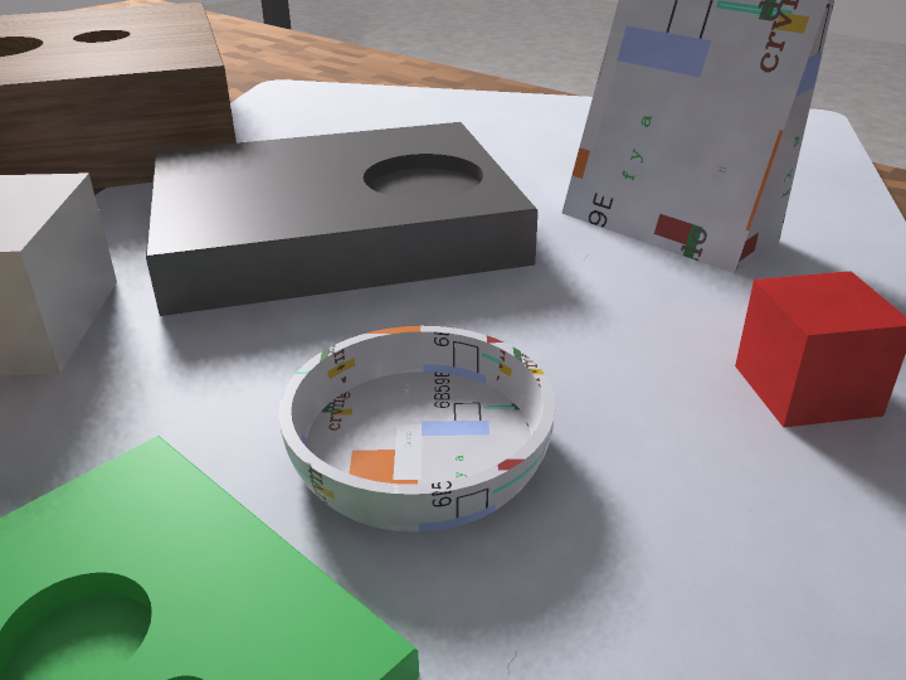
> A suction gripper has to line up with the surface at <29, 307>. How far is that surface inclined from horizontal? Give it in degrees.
90
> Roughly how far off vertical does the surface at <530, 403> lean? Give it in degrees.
14
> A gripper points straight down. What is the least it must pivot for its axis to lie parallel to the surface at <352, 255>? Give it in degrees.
0
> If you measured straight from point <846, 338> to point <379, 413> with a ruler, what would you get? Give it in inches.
4.8
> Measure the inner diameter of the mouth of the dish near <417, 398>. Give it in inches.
2.5
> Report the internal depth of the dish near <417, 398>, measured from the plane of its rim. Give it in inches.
0.5
